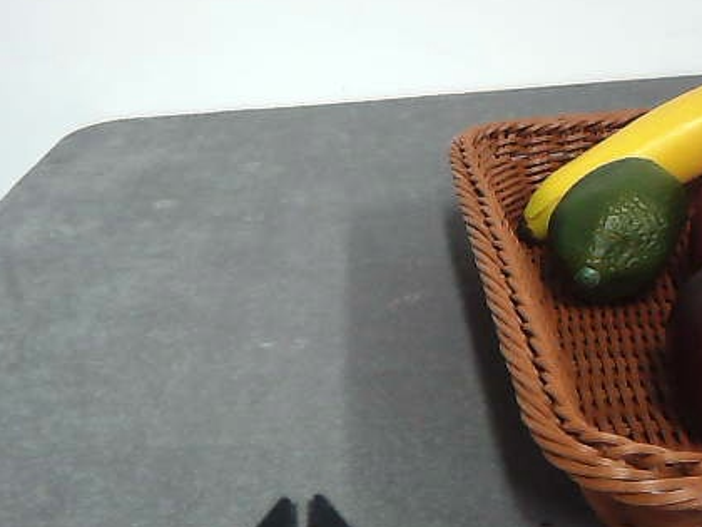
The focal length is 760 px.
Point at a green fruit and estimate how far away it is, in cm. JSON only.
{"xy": [619, 220], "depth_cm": 33.1}
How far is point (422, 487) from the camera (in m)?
0.286
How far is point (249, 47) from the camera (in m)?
0.678
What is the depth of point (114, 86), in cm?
70.1
